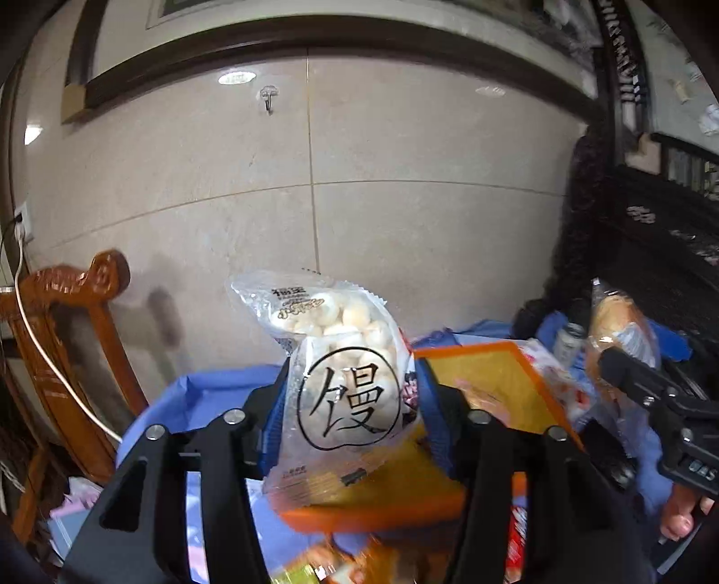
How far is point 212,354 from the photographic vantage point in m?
0.470

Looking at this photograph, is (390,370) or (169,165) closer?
(390,370)

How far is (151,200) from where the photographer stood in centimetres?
32.1

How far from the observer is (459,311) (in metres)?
0.530

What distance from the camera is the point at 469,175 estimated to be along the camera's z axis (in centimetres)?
40.3

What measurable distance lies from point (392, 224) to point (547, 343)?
40.2 cm

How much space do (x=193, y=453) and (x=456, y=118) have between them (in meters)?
0.487

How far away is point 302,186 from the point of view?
0.368 meters

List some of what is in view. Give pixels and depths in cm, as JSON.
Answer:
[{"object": "bun packet", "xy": [347, 381], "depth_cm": 8.9}, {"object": "orange box", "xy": [485, 373], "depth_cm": 40.3}]

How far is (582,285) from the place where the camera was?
1.528 feet

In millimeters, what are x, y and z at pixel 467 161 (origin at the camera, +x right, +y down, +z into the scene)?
(183, -221, 390)

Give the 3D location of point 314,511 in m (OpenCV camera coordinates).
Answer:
(-0.035, 0.186, 0.184)

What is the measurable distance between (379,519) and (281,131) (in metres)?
0.475

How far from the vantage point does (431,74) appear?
313mm

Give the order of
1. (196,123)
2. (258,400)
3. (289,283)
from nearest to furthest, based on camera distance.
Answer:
(258,400)
(289,283)
(196,123)

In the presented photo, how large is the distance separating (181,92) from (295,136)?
0.197m

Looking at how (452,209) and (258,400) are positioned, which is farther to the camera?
(452,209)

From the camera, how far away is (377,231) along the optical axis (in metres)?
0.422
